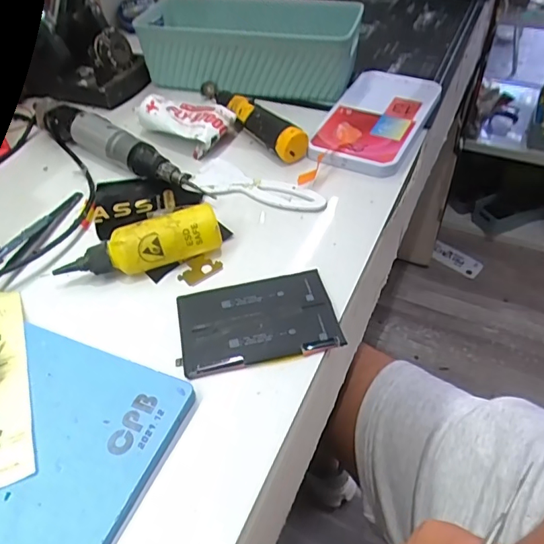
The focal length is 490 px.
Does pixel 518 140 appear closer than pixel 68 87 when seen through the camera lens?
No

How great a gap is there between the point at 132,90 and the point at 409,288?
101.1cm

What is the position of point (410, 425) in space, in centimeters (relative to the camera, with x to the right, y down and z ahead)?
(13.6, 15.1, 48.0)

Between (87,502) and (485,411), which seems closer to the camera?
(87,502)

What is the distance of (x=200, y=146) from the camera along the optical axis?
18.73 inches

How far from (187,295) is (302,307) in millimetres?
84

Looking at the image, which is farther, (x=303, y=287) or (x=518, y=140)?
(x=518, y=140)

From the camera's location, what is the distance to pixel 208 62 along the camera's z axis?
580 millimetres

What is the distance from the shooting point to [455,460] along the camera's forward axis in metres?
0.445

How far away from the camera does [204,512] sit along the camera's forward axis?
0.256 metres

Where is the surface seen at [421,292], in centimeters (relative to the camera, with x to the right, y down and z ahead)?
(42.1, 5.7, 137.5)

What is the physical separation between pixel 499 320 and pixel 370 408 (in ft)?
3.001

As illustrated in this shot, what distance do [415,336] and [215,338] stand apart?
103.5 centimetres

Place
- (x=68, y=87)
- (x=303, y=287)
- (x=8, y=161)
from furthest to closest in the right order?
(x=68, y=87)
(x=8, y=161)
(x=303, y=287)

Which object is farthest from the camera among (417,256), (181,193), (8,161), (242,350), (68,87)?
(417,256)

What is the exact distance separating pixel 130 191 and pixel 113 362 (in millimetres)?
195

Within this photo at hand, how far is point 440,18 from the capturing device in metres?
0.784

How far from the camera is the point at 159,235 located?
0.357 metres

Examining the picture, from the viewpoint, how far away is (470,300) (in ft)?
4.425

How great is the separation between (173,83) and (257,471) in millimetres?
486

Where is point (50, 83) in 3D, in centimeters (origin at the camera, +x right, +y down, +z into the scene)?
(-26.5, -22.5, 58.1)

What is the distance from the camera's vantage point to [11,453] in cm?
27.0

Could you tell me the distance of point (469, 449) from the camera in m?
0.446
